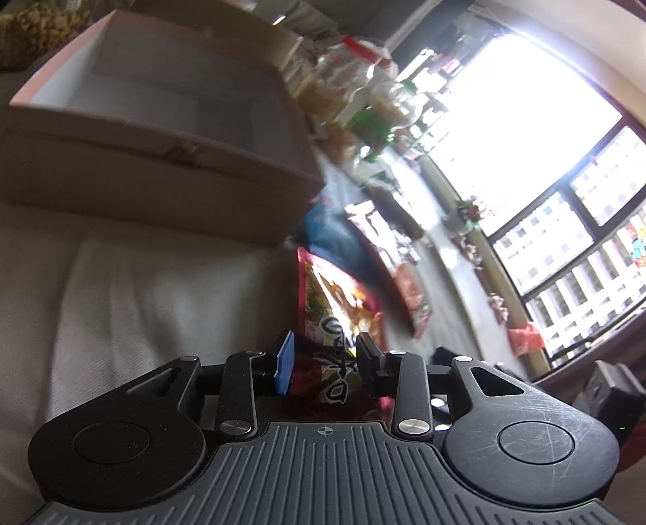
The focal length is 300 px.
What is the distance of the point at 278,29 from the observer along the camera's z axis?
0.291 m

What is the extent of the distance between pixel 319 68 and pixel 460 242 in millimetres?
2405

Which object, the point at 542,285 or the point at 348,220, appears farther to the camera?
the point at 542,285

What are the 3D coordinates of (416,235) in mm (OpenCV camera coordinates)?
(121, -41, 382)

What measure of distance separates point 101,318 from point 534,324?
2725 mm

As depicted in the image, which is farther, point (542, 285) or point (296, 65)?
point (542, 285)

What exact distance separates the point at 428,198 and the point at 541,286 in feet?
4.554

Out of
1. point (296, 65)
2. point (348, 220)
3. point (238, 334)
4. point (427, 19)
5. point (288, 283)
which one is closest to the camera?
point (238, 334)

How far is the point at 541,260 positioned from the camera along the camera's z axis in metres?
2.253

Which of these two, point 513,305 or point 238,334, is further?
point 513,305

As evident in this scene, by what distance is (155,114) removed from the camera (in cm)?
21.2

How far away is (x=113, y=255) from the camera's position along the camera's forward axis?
0.137 m

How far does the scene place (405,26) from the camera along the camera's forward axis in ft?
4.776

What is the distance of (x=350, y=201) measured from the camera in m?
0.351

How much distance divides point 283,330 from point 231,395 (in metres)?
0.113

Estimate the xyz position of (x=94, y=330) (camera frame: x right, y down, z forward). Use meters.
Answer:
(-0.108, 0.030, 0.109)

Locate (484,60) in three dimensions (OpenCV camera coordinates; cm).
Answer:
(170.7, -218.9, 230.6)

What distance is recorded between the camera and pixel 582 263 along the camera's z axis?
1.954 meters

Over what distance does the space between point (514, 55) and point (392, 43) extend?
1.842m

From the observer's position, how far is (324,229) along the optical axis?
23.6 centimetres

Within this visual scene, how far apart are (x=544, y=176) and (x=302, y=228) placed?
296.3 cm

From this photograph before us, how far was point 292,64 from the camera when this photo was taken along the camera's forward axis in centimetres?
123.7

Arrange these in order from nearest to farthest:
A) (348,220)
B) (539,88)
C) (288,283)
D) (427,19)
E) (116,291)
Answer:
(116,291), (288,283), (348,220), (427,19), (539,88)
